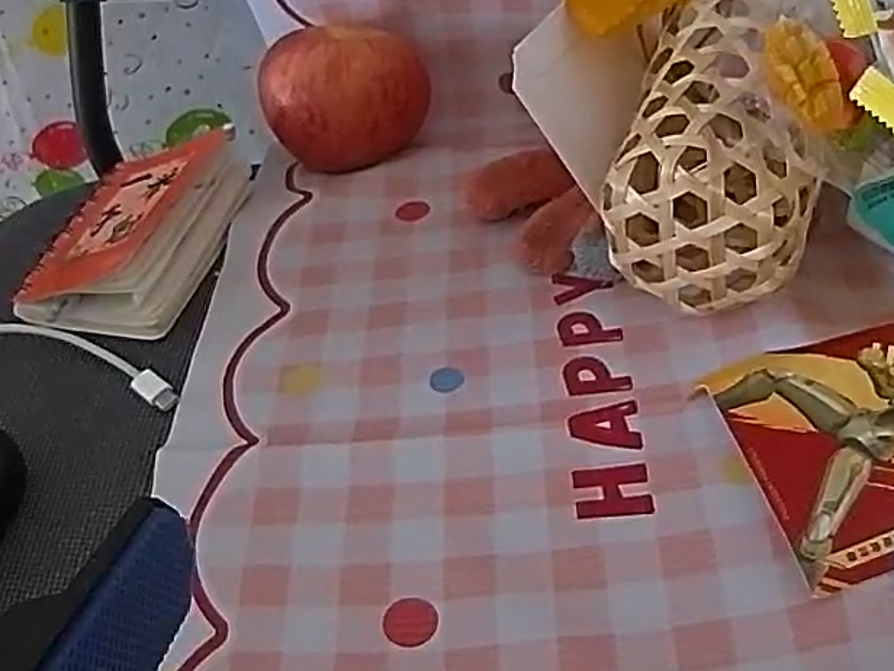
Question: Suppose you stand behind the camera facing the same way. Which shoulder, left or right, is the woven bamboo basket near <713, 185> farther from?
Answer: Left

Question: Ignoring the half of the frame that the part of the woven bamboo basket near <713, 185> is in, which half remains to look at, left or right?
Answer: Left

